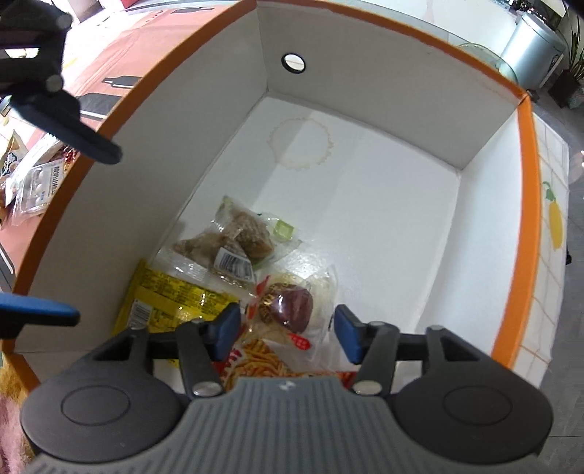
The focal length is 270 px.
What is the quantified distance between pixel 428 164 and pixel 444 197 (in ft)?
0.112

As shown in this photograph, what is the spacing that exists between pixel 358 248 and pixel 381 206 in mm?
42

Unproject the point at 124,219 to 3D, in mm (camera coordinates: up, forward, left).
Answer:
(18, 160, 110)

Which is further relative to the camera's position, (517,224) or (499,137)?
(499,137)

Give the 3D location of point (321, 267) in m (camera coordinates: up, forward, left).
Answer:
(-0.016, 0.203, -0.025)

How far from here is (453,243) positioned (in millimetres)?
185

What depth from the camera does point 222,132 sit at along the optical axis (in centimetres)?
22.0

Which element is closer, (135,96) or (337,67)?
(135,96)

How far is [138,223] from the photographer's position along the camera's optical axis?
6.92 inches

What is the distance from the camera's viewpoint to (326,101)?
0.231 meters

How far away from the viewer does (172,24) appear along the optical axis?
0.324 meters

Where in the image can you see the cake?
(288, 308)

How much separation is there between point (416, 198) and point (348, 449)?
216 millimetres

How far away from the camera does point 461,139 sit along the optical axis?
184 millimetres

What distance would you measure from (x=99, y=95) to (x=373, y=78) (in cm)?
37.2

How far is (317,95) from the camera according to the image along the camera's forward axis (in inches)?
8.98

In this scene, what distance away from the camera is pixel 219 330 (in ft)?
0.313

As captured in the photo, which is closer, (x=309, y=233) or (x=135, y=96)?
(x=135, y=96)
